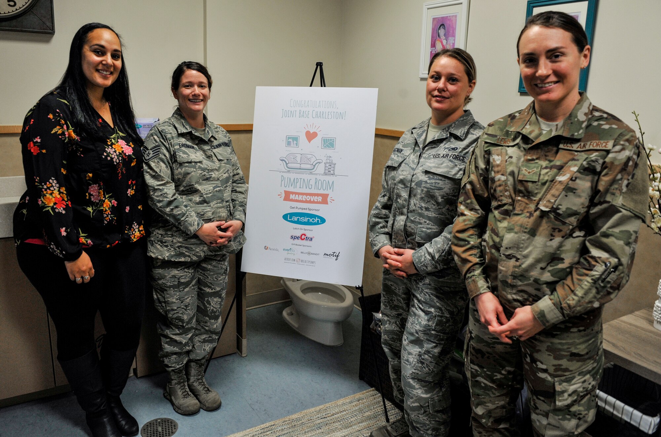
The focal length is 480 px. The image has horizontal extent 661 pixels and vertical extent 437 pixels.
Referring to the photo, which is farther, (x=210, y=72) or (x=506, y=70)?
(x=210, y=72)

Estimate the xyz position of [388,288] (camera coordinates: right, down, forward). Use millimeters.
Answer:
(227, 275, 1863)

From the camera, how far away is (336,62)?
3.36m

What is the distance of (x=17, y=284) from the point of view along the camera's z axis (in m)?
2.02

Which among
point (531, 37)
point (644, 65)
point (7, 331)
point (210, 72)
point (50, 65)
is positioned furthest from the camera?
point (210, 72)

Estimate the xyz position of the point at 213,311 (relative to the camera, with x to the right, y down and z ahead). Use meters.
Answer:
(-0.55, 0.44, 2.23)

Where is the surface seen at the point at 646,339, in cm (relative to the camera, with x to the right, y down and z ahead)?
(96, 37, 144)

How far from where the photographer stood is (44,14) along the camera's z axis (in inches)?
91.8

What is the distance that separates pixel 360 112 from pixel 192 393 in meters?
1.53

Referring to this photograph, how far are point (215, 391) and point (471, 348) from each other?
53.9 inches

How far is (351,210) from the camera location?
220cm

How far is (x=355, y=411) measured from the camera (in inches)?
86.9

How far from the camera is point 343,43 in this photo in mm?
3322

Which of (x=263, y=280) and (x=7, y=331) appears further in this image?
(x=263, y=280)

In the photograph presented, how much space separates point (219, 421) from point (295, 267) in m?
0.76

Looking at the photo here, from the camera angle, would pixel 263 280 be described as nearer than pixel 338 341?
No

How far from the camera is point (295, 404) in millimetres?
2252

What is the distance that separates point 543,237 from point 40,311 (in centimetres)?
204

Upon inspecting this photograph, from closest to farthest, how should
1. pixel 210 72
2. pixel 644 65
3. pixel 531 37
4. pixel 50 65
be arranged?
pixel 531 37, pixel 644 65, pixel 50 65, pixel 210 72

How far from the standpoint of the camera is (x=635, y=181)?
45.2 inches

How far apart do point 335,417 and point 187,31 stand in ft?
7.41

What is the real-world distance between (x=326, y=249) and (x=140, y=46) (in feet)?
5.12

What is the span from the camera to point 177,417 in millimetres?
2137
